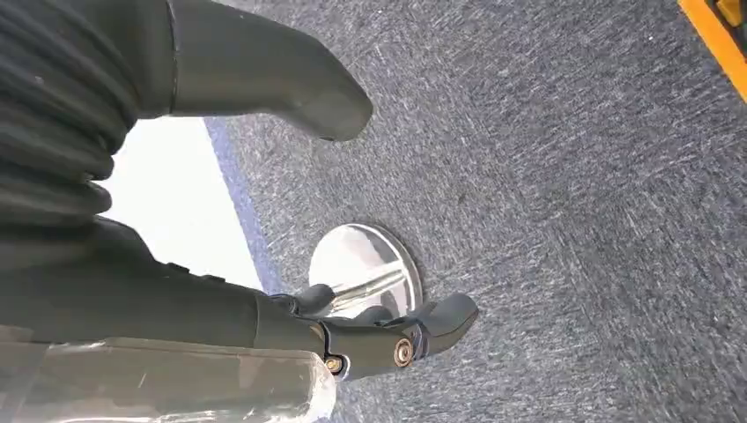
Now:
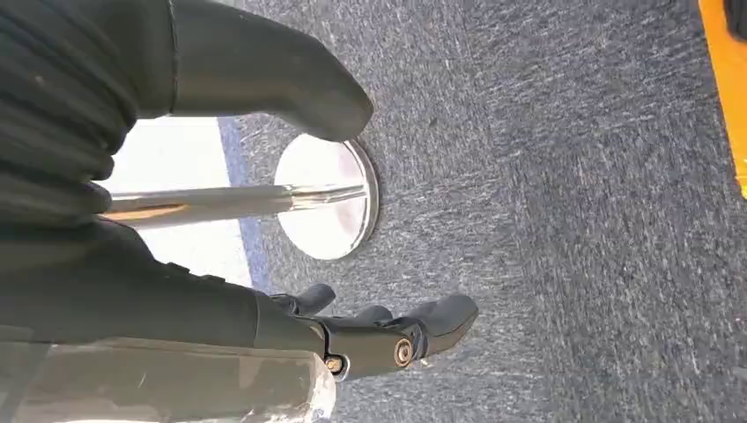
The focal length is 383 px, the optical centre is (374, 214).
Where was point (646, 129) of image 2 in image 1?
[690, 169]
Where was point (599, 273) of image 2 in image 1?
[686, 328]
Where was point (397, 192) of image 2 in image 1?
[439, 273]
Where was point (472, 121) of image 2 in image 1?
[502, 190]
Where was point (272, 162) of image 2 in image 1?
[303, 262]
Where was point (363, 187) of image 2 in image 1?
[401, 271]
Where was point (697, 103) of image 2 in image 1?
[738, 135]
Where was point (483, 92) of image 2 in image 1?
[506, 161]
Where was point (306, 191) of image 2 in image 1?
[345, 289]
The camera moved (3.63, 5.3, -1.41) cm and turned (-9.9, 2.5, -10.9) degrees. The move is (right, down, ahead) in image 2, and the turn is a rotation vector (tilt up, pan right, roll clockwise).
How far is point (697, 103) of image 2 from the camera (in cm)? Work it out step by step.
Match in image 1: (738, 135)
Lens distortion: small
Corrected for the turn = (738, 135) rotated by (9.9, -2.5, 10.9) degrees = (734, 138)
Disparity in x = 734 − 697 = 37 px
Pixels from centre = 734 − 374 = 360 px
Depth = (focal length × move right − pixels from centre × move ahead) ÷ disparity = (383 × 3.63 − 360 × (-1.41)) ÷ 37 = (1390.29 − (-507.6)) ÷ 37 = 1897.89 ÷ 37 = 51.3 cm
